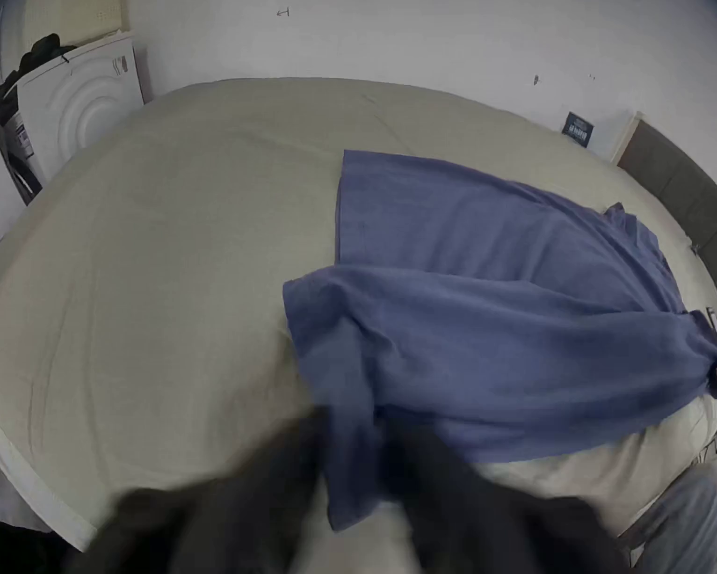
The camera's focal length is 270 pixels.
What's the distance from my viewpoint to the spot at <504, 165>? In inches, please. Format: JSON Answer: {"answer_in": 14.1}
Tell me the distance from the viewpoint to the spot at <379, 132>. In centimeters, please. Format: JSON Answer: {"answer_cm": 36.6}
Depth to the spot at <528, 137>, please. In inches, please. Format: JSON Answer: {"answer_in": 21.6}
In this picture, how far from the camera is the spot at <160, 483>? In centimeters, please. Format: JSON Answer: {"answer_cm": 9.2}
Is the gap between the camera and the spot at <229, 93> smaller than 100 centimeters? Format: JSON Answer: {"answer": true}
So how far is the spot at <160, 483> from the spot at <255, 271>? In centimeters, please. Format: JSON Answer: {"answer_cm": 15.4}
